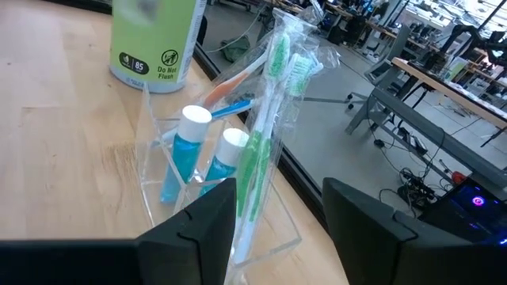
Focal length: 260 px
how far do the fingers have to go forward to get to the green wipes canister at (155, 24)
Answer in centimetres. Number only.
Answer: 23.3
How far across, left or right, is the green wipes canister from the jaws (centimetres)?
Answer: left 12.8
In the wrist image, what vertical offset does the green wipes canister have from the end effector's pointing axis (centimetres)?
Answer: up 8.3
